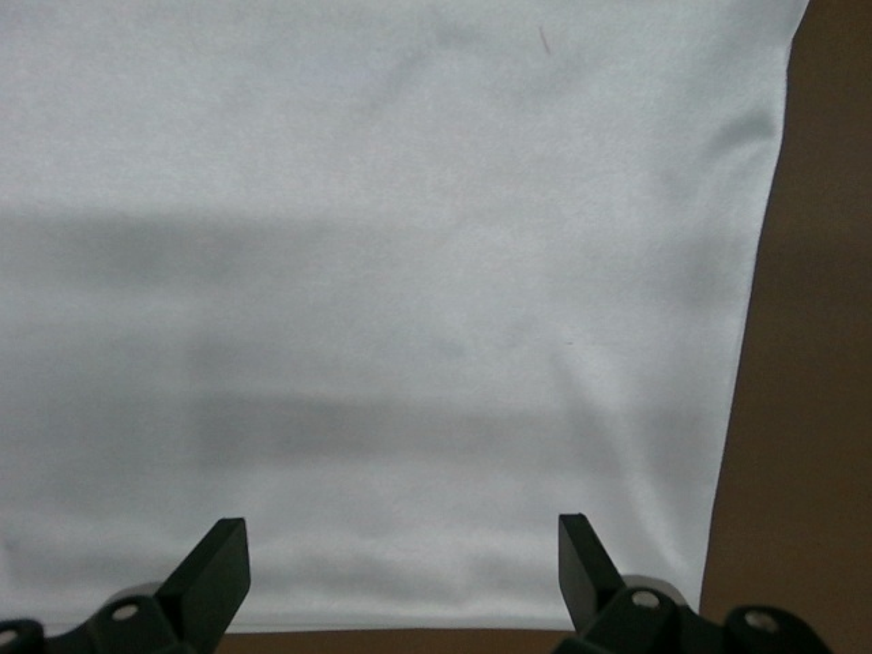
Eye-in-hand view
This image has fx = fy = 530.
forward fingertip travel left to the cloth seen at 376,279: 3.5 in
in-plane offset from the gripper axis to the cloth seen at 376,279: left: 0.7 in; up: 2.9 in
